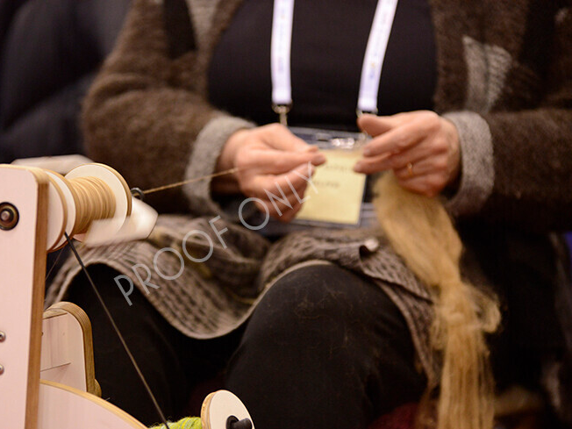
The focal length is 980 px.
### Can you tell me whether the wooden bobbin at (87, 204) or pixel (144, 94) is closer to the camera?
wooden bobbin at (87, 204)

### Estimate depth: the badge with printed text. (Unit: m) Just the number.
1.18

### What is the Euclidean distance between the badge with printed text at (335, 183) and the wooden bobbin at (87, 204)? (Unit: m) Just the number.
0.44

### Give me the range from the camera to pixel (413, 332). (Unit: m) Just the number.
1.03

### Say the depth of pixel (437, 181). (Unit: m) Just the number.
1.12

